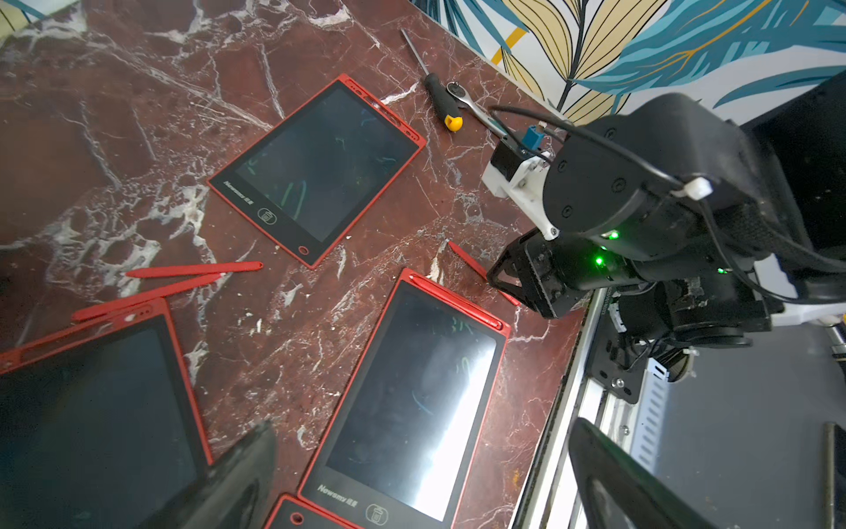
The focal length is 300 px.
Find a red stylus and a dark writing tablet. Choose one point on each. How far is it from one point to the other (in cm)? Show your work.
Red stylus: pixel (254, 265), depth ≈ 30.4 cm
Dark writing tablet: pixel (386, 474), depth ≈ 27.7 cm
Gap in the image plane ≈ 23.0 cm
Depth gap = 30.4 - 27.7 = 2.7 cm
Total distance = √(gap in the image plane² + depth gap²) = √(23.0² + 2.7²) = 23.2 cm
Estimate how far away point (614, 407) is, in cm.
35.7
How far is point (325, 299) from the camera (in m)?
0.31
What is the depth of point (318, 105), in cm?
37.9
